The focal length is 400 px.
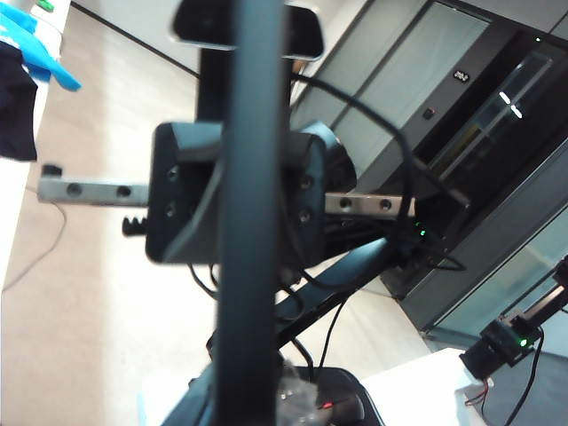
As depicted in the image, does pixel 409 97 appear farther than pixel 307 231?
Yes

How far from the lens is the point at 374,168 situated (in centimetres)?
365.1

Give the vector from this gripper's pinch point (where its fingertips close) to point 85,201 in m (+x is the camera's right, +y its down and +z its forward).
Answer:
(-0.083, -0.044, 0.086)

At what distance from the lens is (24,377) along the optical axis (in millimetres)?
1150

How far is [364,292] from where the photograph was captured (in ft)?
9.996

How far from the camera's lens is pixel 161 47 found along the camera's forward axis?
14.391ft

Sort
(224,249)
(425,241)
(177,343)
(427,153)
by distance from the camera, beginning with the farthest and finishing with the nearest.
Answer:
(427,153) > (177,343) > (425,241) > (224,249)

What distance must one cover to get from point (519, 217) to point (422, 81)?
1.481 meters

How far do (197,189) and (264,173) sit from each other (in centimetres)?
8.2

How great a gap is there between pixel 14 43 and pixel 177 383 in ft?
2.593

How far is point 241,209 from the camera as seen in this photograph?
6.9 centimetres

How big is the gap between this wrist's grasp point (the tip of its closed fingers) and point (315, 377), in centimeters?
64.4

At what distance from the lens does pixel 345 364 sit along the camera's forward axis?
2.134m

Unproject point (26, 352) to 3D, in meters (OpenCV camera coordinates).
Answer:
(-0.794, 0.415, 1.208)

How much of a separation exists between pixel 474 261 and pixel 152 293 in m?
2.340

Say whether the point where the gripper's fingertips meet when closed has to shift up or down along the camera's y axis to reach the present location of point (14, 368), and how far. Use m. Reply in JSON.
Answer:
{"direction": "down", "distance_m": 0.404}

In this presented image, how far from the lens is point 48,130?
216.4 cm

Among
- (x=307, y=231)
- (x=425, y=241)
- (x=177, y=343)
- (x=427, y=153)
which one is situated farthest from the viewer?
(x=427, y=153)

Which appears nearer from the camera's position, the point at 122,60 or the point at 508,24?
the point at 508,24

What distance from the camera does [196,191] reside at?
15.0 cm

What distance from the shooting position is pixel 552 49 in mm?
2951

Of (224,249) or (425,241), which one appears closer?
(224,249)

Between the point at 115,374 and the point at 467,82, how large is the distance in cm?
321.9

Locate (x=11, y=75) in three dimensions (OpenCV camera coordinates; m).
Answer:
(-0.478, -0.236, 0.686)

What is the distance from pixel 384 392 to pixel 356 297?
2.171 m

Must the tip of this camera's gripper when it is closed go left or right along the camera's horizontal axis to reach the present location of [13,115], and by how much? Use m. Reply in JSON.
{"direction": "left", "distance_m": 0.459}

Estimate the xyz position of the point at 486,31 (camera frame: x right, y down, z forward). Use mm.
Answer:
(1579, -1478, 3275)
